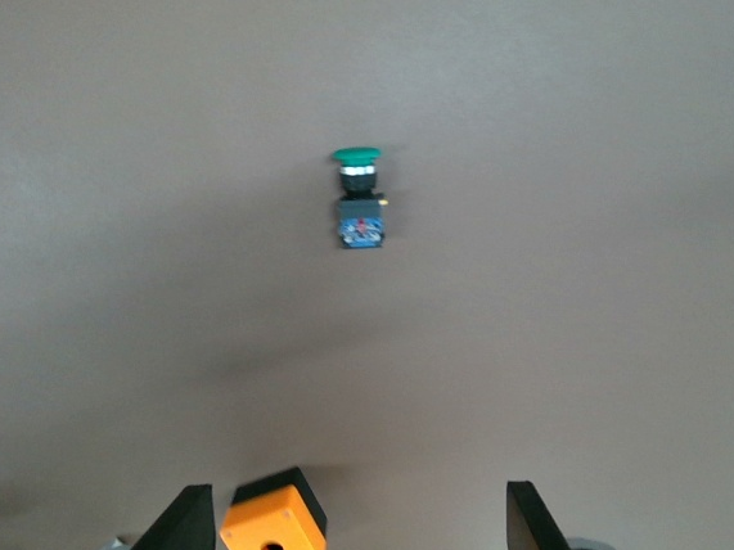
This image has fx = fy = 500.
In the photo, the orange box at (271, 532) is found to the left of the gripper.
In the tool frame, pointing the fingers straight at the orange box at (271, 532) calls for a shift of 0.099 meters to the left and 0.178 meters down.
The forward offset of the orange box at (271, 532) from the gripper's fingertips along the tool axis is 0.274 meters.
